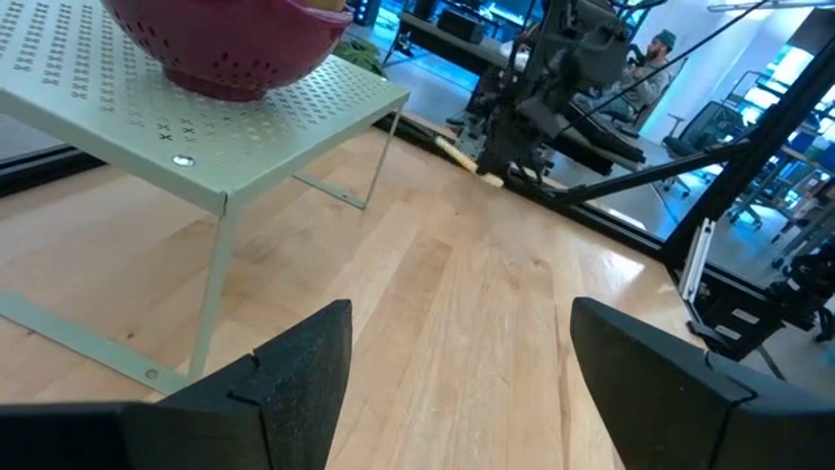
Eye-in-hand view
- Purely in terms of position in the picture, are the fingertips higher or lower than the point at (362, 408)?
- Higher
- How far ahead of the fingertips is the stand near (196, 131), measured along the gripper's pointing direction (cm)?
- Approx. 12.8 cm
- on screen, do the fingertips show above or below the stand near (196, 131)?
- Below
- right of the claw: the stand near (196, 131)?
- No
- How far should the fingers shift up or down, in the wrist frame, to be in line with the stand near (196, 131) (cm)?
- Up 3.3 cm
